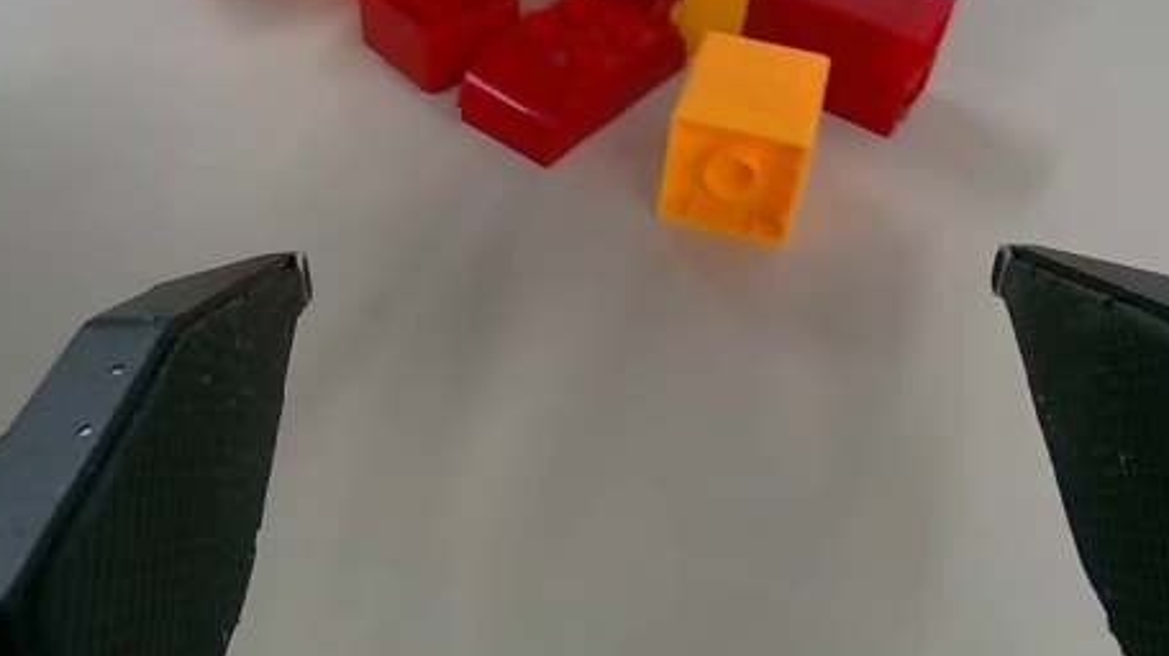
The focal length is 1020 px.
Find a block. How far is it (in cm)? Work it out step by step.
Location: (754, 96)
Edge pixels: (721, 230), (763, 45)
Span in the image = √((763 − 721)² + (230 − 45)²) = 190 px
Real span ≈ 4.4 cm
Distance from the camera = focal length × real span ÷ span in the image = 1020 × 4.4 ÷ 190 = 23.6 cm
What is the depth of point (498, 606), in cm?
16.2
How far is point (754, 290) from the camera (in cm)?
22.1
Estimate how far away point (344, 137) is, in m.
0.249
